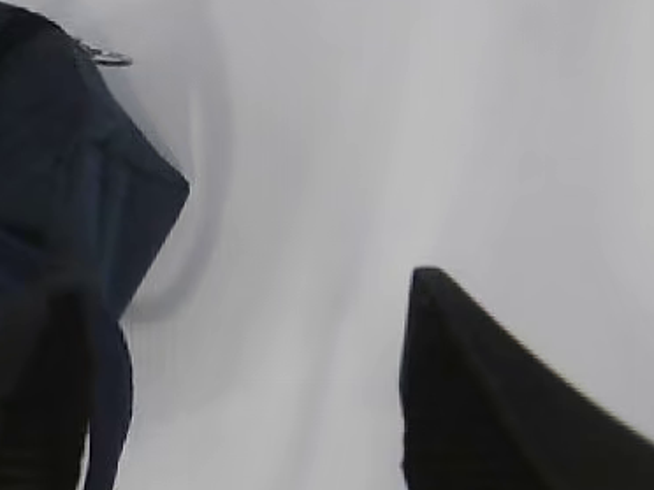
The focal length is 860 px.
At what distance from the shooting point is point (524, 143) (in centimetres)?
44.7

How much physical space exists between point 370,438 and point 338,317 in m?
0.06

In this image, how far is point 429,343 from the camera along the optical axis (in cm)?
10.4

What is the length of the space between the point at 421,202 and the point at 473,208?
0.03 meters

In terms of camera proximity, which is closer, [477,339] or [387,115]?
[477,339]

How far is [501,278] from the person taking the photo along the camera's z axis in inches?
17.34

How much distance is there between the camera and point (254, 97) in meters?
0.44

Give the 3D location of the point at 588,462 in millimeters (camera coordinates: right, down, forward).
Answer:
(22, 18, 79)

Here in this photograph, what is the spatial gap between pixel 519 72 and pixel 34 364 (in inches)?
15.52

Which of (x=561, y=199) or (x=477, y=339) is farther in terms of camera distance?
(x=561, y=199)

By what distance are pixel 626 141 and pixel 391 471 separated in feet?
0.66

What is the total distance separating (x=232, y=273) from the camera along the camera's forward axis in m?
0.43

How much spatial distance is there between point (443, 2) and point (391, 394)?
0.20 m

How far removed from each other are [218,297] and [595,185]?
0.20m

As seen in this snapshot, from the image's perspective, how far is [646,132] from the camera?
450mm

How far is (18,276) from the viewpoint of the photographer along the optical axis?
0.29 meters

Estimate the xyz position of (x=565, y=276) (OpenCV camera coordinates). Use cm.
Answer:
(11.6, 1.4, 44.2)

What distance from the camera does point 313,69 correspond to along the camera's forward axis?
44.5cm

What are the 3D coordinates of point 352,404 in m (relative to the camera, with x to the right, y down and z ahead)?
(0.012, 0.077, 0.432)

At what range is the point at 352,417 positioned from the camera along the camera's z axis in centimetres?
43.2
